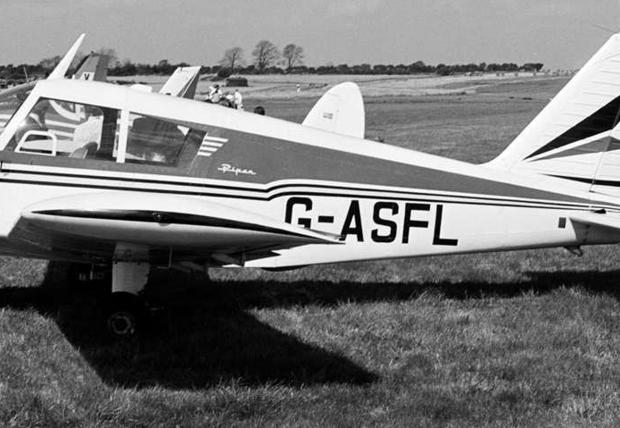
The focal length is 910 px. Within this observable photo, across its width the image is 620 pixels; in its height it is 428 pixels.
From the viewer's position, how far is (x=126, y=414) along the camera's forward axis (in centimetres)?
535

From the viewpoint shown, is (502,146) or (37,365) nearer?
(37,365)

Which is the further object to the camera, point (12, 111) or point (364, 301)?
point (364, 301)

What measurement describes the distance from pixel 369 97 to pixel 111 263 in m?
65.7

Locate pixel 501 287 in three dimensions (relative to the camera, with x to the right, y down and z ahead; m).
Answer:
(1.85, 0.71, 9.03)

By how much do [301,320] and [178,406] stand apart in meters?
2.28

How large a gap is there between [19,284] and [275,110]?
43.7 meters

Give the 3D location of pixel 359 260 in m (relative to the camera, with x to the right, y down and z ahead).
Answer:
(0.40, 0.38, 7.48)

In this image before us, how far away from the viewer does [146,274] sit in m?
7.03

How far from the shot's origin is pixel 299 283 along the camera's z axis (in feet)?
29.9

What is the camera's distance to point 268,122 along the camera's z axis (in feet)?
24.3

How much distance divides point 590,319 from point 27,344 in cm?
457

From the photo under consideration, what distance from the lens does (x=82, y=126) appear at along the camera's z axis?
685 cm

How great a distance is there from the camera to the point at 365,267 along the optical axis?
988cm

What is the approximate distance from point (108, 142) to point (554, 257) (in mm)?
5695

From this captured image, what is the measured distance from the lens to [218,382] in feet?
19.7

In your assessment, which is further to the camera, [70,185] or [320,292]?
[320,292]

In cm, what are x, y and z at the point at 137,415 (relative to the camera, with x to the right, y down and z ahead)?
(-102, 119, 535)

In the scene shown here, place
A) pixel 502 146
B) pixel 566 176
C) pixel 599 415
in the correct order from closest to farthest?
pixel 599 415 < pixel 566 176 < pixel 502 146

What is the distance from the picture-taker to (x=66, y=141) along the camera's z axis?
682 centimetres

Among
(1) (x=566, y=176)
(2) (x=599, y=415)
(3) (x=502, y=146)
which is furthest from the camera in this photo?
(3) (x=502, y=146)

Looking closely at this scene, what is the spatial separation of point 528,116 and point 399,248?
3530 cm
